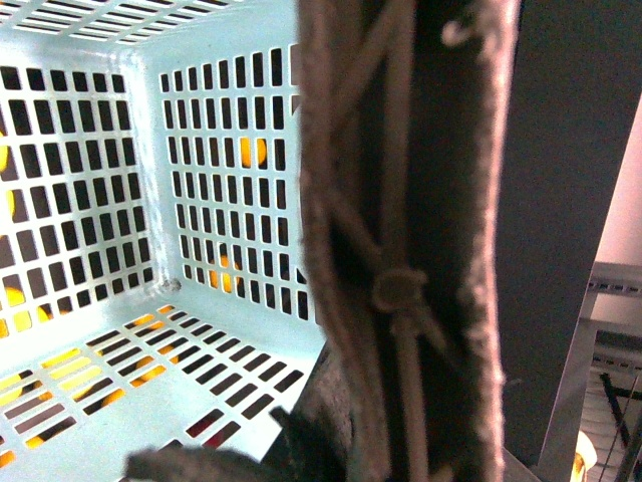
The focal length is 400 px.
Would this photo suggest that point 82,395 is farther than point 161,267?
No

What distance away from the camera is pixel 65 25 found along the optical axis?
0.768ft

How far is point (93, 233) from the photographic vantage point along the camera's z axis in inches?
11.87

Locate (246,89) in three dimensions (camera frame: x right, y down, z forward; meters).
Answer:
(-0.050, -0.106, 0.270)

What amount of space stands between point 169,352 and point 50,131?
172 millimetres

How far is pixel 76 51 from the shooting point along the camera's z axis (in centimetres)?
26.7

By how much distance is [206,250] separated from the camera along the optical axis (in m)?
0.331

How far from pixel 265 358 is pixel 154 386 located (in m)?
0.075

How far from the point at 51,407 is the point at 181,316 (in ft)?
0.358

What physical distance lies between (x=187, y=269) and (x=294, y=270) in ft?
0.365

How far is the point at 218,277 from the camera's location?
0.334 metres

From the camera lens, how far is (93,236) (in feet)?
0.991

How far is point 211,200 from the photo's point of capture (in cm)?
31.3

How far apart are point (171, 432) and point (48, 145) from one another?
0.203 m

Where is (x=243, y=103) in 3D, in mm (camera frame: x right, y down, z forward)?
(-53, -98, 274)

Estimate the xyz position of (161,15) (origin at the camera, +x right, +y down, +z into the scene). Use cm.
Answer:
(-9.1, -13.1, 22.6)

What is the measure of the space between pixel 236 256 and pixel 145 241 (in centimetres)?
8.5

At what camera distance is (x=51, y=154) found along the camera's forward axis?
267 millimetres

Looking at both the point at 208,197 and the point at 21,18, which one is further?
the point at 208,197

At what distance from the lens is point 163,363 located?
0.926ft

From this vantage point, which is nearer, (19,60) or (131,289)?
(19,60)
